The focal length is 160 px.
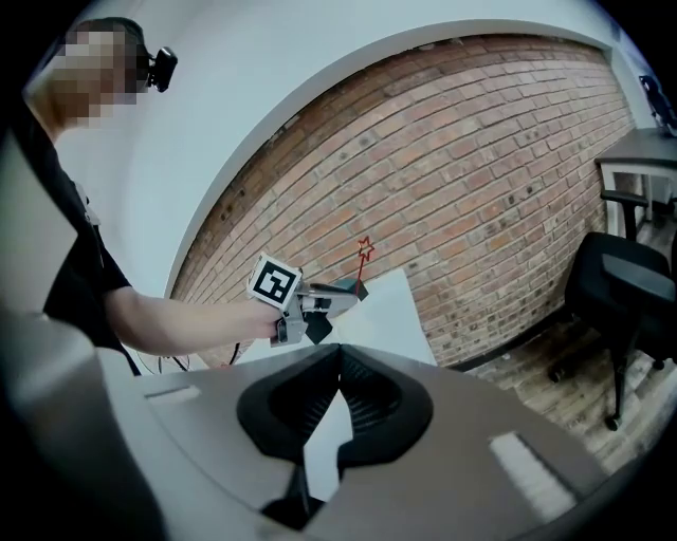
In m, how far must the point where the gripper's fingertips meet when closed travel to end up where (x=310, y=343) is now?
0.407

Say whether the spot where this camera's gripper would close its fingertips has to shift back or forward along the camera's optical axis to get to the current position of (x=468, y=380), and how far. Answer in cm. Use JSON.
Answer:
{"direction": "back", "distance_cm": 5.5}

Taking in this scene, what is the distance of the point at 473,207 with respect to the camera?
0.433 meters

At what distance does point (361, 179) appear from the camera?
49.9cm

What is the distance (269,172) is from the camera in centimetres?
56.2

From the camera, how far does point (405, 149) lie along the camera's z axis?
0.428 m

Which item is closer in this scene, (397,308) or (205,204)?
(397,308)

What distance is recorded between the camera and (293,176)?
0.548 meters

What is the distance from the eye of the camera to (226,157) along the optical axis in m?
0.434

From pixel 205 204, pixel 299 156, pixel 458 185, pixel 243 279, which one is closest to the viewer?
pixel 458 185

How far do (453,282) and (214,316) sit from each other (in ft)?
2.371

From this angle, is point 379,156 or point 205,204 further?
point 205,204

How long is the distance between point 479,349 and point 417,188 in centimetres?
84.8

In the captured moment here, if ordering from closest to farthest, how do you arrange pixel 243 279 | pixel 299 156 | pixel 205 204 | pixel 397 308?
pixel 397 308 < pixel 299 156 < pixel 205 204 < pixel 243 279

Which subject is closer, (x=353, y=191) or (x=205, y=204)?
(x=353, y=191)

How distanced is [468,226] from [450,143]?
0.949ft

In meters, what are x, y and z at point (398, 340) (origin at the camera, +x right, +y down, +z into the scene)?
(0.116, 0.147, 0.294)

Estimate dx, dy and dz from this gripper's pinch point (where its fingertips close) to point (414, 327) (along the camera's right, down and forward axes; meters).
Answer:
(0.158, 0.069, 0.193)

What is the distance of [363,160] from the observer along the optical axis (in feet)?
1.553

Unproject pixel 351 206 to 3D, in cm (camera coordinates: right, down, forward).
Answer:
(4.0, -21.6, 54.1)

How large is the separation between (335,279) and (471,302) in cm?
58.5

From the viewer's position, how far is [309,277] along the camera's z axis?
2.271 feet

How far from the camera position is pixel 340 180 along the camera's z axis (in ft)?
1.695

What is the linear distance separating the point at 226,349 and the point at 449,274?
1.832 m

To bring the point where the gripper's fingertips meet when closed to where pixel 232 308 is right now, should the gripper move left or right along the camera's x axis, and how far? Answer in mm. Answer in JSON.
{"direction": "left", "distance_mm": 168}

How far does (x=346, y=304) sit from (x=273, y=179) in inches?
22.83

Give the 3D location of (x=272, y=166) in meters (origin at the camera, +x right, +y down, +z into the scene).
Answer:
(-0.272, -0.407, 0.549)
